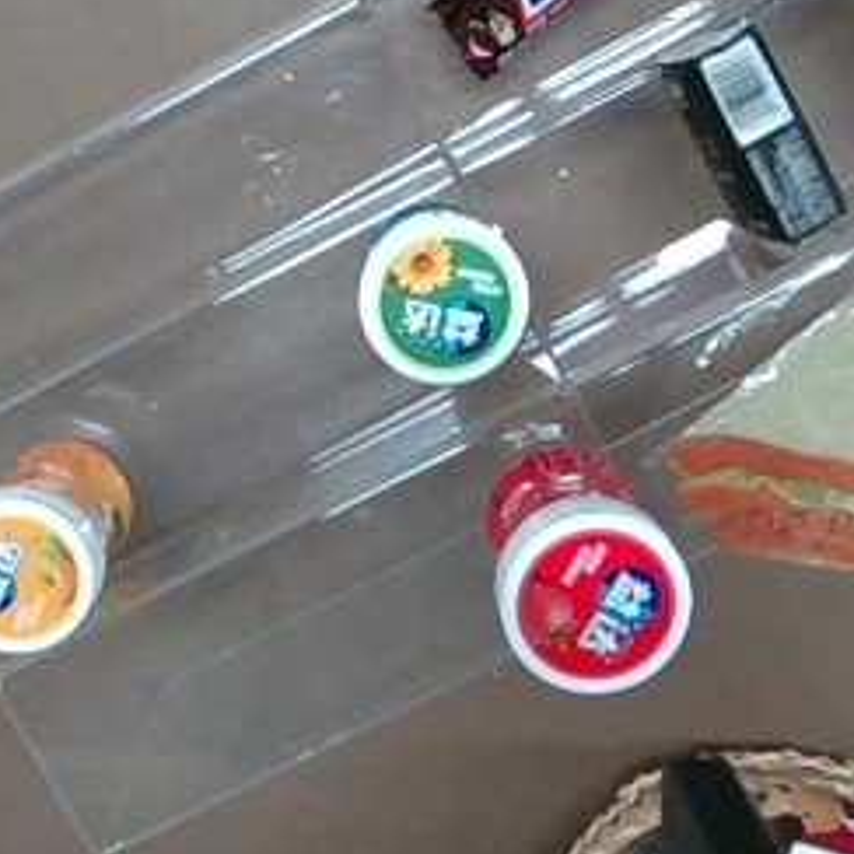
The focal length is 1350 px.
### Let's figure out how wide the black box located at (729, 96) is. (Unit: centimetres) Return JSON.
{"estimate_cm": 3.5}

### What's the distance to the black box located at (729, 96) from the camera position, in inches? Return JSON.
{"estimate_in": 17.8}

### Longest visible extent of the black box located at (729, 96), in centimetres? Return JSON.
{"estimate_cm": 7.2}

